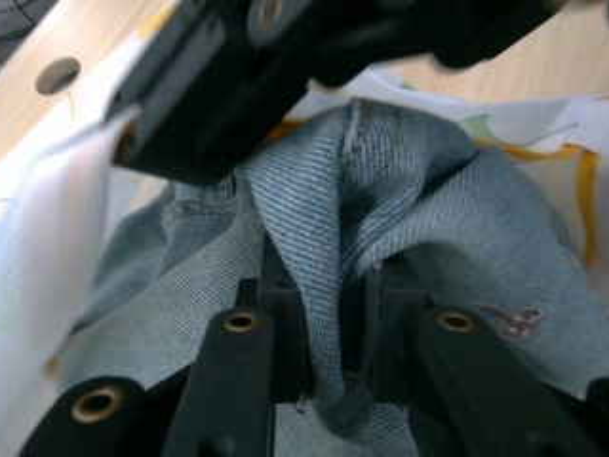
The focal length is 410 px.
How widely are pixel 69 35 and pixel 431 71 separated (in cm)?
37.0

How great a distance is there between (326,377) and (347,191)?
38 mm

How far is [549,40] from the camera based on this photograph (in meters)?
0.298

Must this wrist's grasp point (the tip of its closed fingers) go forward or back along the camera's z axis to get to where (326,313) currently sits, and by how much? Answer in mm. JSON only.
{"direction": "back", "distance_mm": 35}

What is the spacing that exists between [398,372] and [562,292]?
5.1 cm

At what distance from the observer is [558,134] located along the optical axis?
0.186m

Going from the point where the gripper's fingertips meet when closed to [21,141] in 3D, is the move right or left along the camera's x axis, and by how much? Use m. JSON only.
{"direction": "left", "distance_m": 0.260}

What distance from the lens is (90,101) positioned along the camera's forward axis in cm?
36.4

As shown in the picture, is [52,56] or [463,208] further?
[52,56]

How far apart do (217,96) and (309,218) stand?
41 mm

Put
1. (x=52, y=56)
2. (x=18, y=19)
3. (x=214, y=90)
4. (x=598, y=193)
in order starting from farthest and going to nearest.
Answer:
(x=18, y=19), (x=52, y=56), (x=598, y=193), (x=214, y=90)

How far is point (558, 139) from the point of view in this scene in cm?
18.5

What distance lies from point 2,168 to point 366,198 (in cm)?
38.4

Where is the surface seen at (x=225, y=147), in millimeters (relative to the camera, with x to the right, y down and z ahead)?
(-18, -18, 92)

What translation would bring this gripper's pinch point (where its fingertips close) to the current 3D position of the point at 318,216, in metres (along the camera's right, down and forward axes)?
(-0.003, -0.010, -0.034)

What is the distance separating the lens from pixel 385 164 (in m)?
0.086

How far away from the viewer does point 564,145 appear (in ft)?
0.599

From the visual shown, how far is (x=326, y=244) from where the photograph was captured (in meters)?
0.080

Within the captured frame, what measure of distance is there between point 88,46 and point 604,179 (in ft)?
1.451

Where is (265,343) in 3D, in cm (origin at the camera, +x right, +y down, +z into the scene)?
(-0.6, 1.8, 6.4)

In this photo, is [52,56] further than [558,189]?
Yes

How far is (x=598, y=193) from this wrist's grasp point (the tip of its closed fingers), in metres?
0.140

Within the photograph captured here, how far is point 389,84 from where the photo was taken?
0.298 m

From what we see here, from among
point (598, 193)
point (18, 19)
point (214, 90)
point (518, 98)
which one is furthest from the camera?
point (18, 19)

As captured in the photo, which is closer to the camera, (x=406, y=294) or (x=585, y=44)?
(x=406, y=294)

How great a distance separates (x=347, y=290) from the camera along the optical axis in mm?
88

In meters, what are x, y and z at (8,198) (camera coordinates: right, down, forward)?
(-0.246, -0.025, 0.332)
